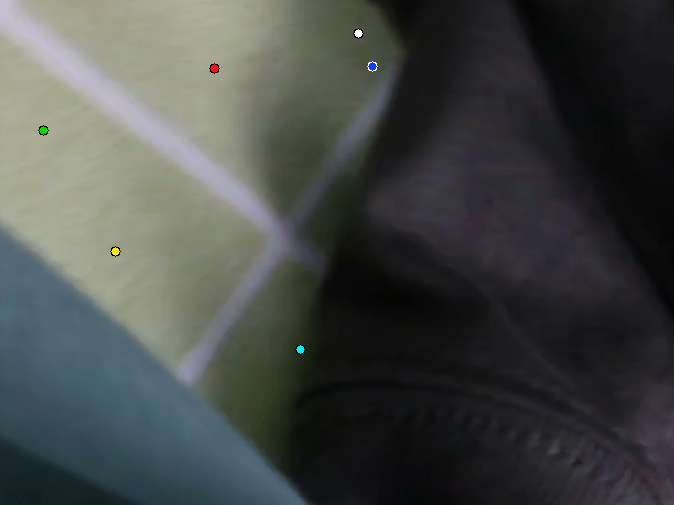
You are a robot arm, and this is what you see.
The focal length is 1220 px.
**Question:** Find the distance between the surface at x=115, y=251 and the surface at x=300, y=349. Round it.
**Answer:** Roughly 3 centimeters.

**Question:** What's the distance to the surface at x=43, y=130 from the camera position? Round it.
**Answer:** Somewhere near 16 centimeters.

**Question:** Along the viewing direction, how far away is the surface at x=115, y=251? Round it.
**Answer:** Looks like 16 centimeters.

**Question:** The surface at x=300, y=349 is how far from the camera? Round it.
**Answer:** Estimated at 17 centimeters.

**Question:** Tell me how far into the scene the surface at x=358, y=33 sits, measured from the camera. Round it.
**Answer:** 18 centimeters, roughly.

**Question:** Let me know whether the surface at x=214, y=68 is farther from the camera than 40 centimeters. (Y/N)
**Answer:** N

